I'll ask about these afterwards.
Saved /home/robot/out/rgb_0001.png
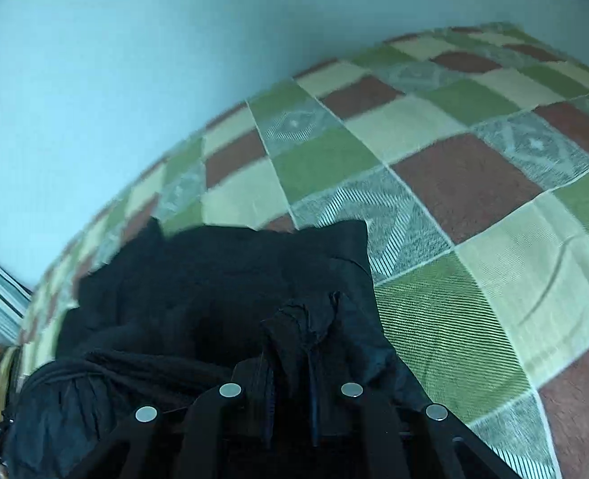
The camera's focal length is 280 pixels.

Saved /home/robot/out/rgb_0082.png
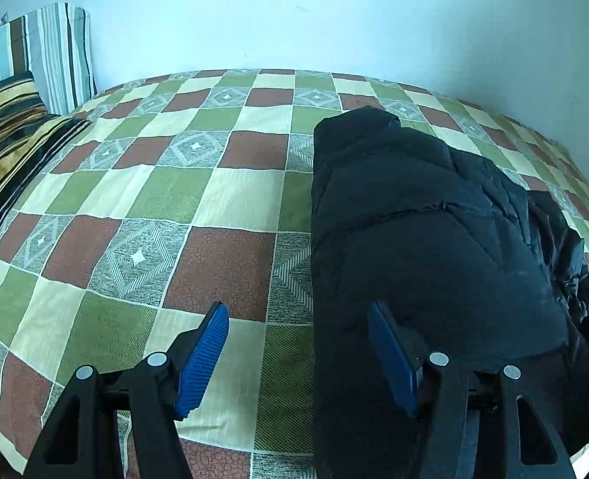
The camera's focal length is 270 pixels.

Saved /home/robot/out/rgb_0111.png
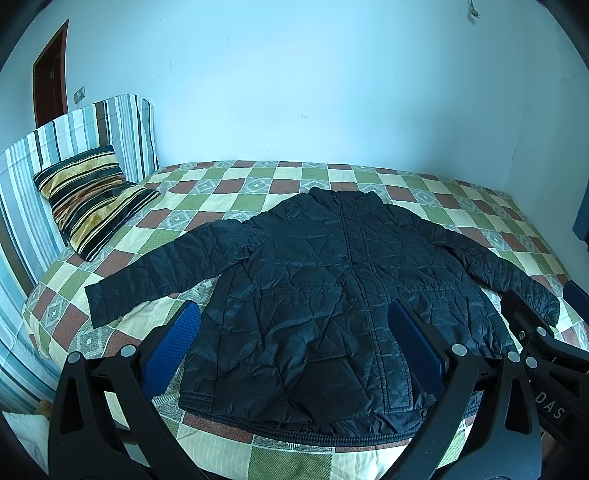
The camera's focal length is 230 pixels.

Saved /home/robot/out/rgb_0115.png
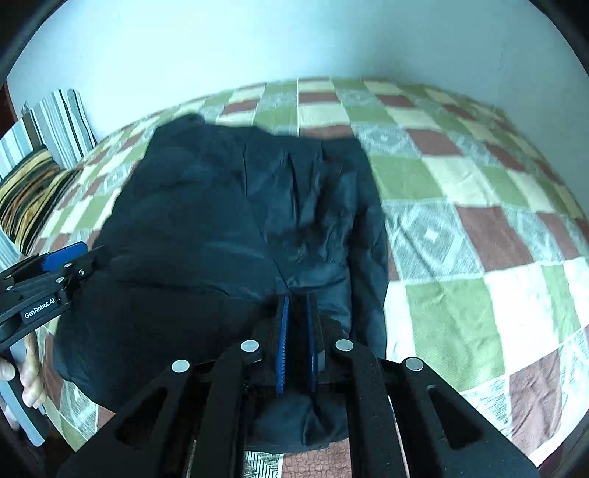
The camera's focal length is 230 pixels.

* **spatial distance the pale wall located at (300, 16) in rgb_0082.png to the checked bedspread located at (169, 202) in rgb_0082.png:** 67.2 centimetres
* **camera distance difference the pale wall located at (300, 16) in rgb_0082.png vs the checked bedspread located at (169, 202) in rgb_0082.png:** 25.8 centimetres
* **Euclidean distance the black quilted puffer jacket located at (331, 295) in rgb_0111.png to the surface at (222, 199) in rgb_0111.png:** 49.8 centimetres
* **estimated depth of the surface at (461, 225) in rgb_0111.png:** 58.2 centimetres
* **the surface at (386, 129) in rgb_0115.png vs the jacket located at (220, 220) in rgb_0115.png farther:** the surface at (386, 129) in rgb_0115.png
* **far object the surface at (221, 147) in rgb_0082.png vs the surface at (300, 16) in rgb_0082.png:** the surface at (300, 16) in rgb_0082.png
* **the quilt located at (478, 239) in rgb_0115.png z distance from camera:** 20.2 centimetres
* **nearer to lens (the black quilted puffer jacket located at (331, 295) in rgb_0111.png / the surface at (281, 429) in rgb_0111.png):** the surface at (281, 429) in rgb_0111.png
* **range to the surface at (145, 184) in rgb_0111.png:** 85.0 centimetres
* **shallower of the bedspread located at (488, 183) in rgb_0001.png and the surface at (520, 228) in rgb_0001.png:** the surface at (520, 228) in rgb_0001.png
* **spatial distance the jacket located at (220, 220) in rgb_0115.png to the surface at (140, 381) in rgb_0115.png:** 11.6 centimetres
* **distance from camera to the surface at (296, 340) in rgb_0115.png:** 10.9 centimetres
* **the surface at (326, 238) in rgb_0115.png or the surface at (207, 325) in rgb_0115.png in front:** the surface at (207, 325) in rgb_0115.png
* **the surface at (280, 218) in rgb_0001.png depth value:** 26.5 centimetres
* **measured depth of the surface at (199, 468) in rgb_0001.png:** 4.1 centimetres
